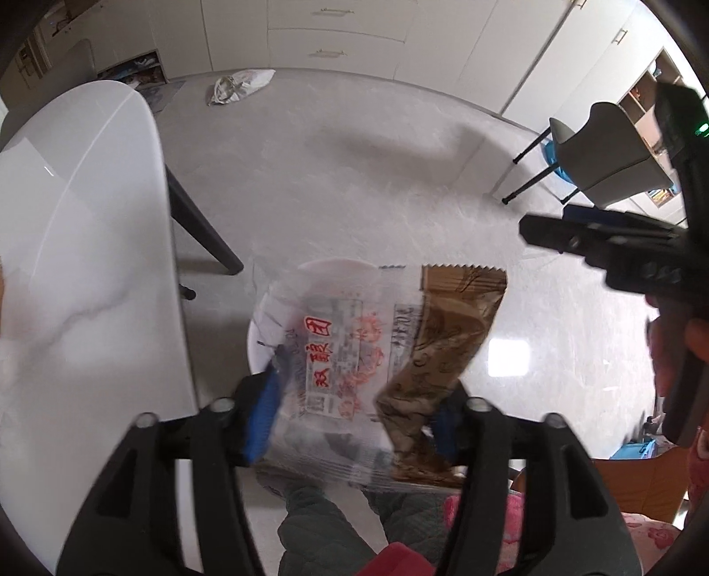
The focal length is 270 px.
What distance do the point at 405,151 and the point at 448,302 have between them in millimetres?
1308

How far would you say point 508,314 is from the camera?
102.1cm

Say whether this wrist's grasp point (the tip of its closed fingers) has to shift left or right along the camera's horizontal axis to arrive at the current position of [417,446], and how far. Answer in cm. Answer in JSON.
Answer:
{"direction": "right", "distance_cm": 2.5}

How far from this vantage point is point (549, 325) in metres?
1.043

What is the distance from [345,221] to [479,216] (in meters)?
0.636

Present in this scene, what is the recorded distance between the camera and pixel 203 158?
1029 mm

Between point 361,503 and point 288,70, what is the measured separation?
225.6 cm

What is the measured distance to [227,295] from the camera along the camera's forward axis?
884 mm

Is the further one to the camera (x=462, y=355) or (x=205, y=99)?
(x=205, y=99)

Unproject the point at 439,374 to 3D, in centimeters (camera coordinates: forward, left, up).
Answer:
(8.7, -3.1, -2.9)

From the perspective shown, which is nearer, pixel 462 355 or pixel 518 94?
pixel 462 355

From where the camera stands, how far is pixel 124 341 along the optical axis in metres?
0.130

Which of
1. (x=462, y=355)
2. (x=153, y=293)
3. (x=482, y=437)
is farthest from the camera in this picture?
(x=153, y=293)

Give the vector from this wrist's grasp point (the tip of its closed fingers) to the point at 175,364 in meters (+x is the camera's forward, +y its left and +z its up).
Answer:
(0.003, 0.102, -0.009)

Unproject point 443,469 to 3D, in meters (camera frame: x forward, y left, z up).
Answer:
(0.079, -0.034, -0.065)

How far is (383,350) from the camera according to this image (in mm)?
96

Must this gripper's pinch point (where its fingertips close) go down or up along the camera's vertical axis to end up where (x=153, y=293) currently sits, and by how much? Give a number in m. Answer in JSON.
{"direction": "up", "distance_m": 0.032}

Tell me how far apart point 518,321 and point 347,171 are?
0.985m

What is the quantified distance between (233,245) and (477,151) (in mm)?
1357

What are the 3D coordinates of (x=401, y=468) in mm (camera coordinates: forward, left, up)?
(86, -20, -67)

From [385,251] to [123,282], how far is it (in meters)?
0.928

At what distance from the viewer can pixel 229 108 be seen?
114.1cm

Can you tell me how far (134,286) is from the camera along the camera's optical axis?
141 mm

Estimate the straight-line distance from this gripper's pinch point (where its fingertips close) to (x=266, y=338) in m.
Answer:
0.311

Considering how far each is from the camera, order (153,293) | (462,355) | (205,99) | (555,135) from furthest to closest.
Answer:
(205,99), (555,135), (153,293), (462,355)

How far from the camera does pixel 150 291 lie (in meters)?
0.142
